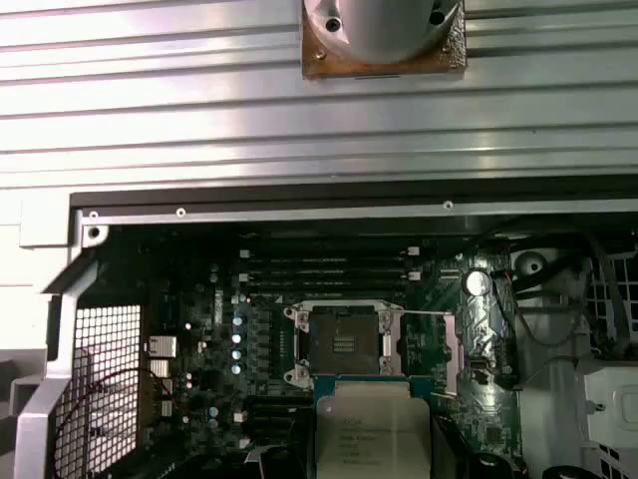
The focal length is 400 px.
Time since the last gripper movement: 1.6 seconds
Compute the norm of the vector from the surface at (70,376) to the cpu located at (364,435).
174 mm
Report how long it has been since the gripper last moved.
The gripper last moved 1.6 seconds ago.
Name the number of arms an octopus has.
Eight arms
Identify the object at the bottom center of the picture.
It is a computer processor (CPU) with a silver metal top.
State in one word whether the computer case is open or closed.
Open
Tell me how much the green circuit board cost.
Can't tell from the photo.
